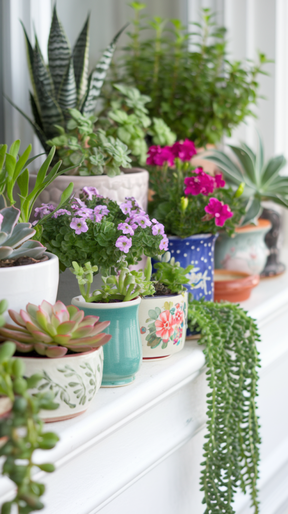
Could you tell me the width of the pot with pink flower design at (162, 325)?
=> 93 millimeters
Order the white ribbed planter at (101, 184) and the white pot with green leaf pattern at (68, 381) by distance to the camera: which is closest?
=> the white pot with green leaf pattern
Which is at less depth: the pot with pink flower design at (162, 325) or the terracotta saucer at (234, 285)?
=> the pot with pink flower design
Please compute the straight-line distance between the mint green pot at (120, 339) and the white ribbed planter at (101, 184).
=> 274 millimeters
What's your best estimate of how long the white ribbed planter at (101, 184) is?
=> 180 millimeters
